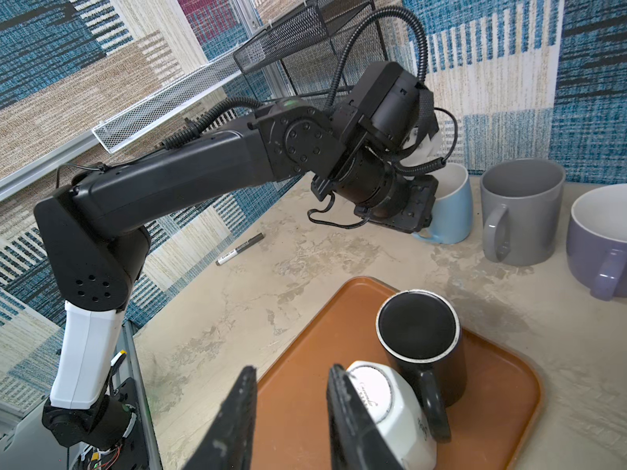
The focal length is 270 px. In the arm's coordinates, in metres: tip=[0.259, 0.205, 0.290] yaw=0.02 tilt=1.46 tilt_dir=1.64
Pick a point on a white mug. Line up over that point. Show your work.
White mug: pixel (380, 402)
Where the gripper would land: below the picture
Gap right in the picture ≈ 0.010 m
Gap up in the picture ≈ 0.059 m
Picture right, in the arm's axes = (cos(yaw), sin(yaw)) = (cos(0.02), sin(0.02)) = (1.000, 0.020)
Picture up, in the arm's axes = (-sin(yaw), cos(yaw)) = (-0.020, 1.000)
Move = gap right * picture right + gap up * picture up = 0.010 * (1.000, 0.020) + 0.059 * (-0.020, 1.000) = (0.009, 0.059) m
Target = tip + move = (0.259, 0.205) + (0.009, 0.059) = (0.268, 0.264) m
Length of the move = sqrt(0.009^2 + 0.059^2) = 0.060 m
Lined up already (within 0.02 m)? 0.060 >= 0.02, so no
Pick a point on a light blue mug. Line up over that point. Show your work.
Light blue mug: pixel (452, 204)
Where the gripper would land: below the picture
Gap right in the picture ≈ 0.177 m
Gap up in the picture ≈ 0.280 m
Picture right, in the arm's axes = (cos(yaw), sin(yaw)) = (cos(0.02), sin(0.02)) = (1.000, 0.020)
Picture up, in the arm's axes = (-sin(yaw), cos(yaw)) = (-0.020, 1.000)
Move = gap right * picture right + gap up * picture up = 0.177 * (1.000, 0.020) + 0.280 * (-0.020, 1.000) = (0.171, 0.284) m
Target = tip + move = (0.259, 0.205) + (0.171, 0.284) = (0.430, 0.489) m
Length of the move = sqrt(0.171^2 + 0.284^2) = 0.332 m
Lined up already (within 0.02 m)? 0.332 >= 0.02, so no
